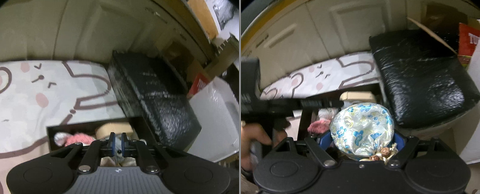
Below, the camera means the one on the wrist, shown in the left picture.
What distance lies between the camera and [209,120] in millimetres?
357

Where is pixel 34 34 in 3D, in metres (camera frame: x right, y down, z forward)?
(-0.231, -0.182, 0.218)

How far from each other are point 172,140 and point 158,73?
23.7 cm

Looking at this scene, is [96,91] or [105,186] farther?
[96,91]

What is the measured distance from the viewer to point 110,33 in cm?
32.7

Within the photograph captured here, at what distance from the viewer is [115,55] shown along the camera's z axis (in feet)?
1.152

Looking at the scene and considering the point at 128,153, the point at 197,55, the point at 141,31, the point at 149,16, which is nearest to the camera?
the point at 128,153

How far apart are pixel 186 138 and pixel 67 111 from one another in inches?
12.53

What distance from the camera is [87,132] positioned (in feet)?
0.673

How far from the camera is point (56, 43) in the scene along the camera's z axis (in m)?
0.278

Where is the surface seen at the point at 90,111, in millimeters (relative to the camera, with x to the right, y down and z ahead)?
(-71, 35, 270)

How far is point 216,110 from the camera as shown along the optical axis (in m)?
0.340

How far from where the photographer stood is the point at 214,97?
35.2cm

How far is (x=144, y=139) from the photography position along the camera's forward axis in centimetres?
24.3

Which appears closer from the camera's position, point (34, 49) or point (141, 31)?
point (34, 49)

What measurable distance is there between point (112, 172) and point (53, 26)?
0.344 meters

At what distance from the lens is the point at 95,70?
1.226 ft

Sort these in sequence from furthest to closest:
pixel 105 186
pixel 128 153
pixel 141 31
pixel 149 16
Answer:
pixel 141 31 → pixel 149 16 → pixel 128 153 → pixel 105 186

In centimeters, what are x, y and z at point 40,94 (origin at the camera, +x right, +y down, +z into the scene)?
(-19.2, -1.2, 23.0)

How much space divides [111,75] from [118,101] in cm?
9.4

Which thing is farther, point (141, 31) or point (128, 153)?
point (141, 31)

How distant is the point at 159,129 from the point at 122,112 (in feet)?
0.398

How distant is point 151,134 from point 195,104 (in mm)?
336
